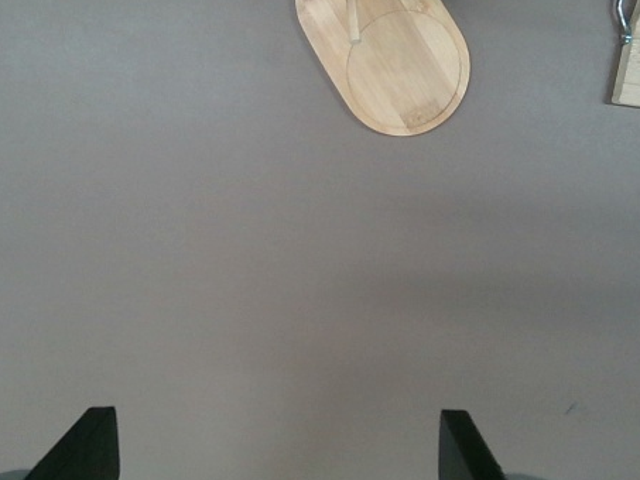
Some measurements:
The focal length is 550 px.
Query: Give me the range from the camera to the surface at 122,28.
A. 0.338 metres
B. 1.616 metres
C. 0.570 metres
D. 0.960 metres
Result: C.
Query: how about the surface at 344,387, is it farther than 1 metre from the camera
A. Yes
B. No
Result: B.
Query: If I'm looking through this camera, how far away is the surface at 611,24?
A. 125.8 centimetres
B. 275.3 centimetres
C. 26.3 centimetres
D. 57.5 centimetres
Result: D.
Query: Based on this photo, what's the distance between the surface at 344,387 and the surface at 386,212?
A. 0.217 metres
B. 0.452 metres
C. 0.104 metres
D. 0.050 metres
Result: A.
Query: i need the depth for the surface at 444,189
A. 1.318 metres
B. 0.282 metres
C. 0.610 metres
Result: C.
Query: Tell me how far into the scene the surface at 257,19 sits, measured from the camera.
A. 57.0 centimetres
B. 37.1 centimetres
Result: A.
